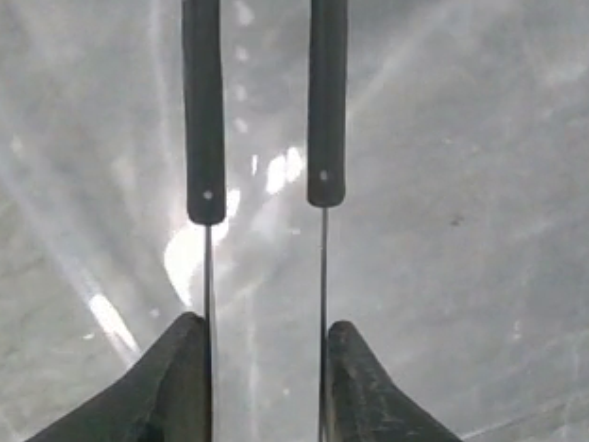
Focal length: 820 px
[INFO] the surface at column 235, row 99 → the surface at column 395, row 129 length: 4 cm
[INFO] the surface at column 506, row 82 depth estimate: 22 cm
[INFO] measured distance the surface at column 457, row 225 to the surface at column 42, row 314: 13 cm
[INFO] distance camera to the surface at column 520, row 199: 23 cm
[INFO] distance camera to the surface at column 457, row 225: 24 cm
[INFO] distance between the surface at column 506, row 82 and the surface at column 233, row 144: 8 cm
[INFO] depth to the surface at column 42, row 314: 25 cm
